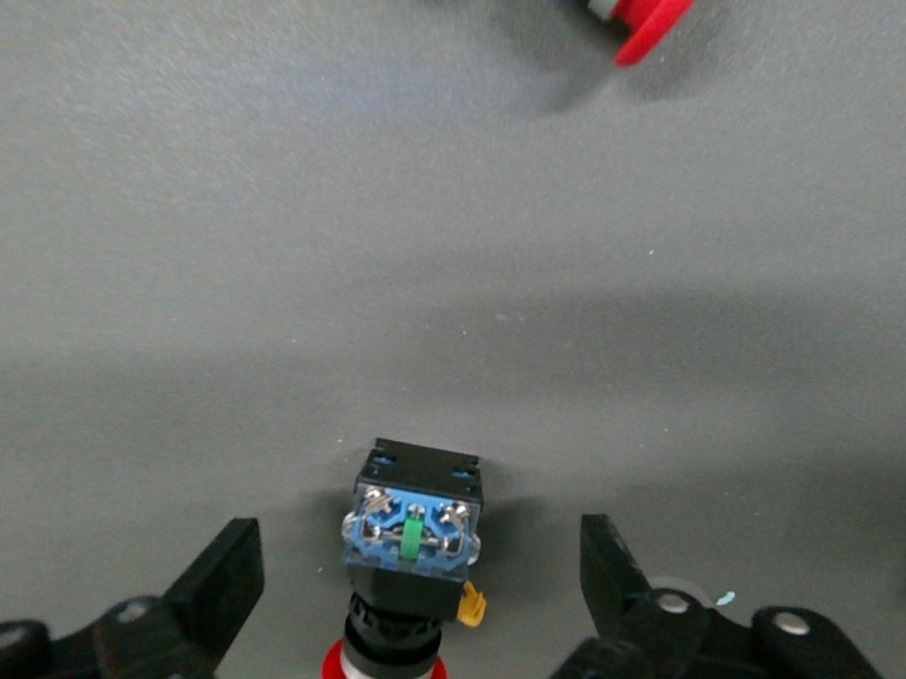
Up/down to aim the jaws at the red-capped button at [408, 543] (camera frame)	up
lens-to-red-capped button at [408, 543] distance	14.6 cm
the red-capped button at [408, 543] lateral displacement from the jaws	0.3 cm to the left
